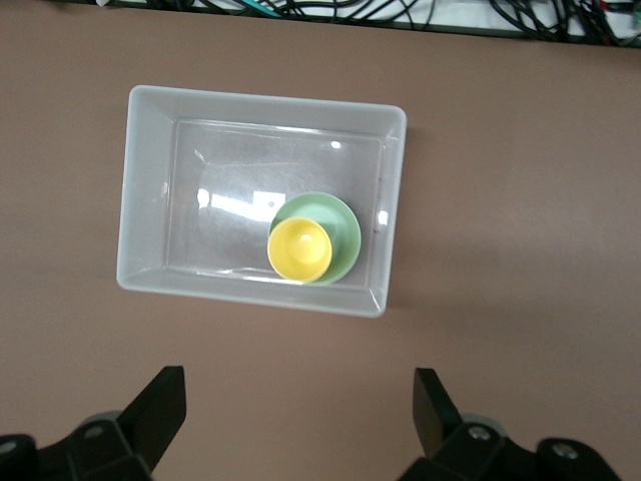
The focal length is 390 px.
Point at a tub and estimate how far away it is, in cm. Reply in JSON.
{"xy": [150, 190], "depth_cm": 50.6}
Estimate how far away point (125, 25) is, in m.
0.538
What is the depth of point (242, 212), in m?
0.543
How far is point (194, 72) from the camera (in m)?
0.537
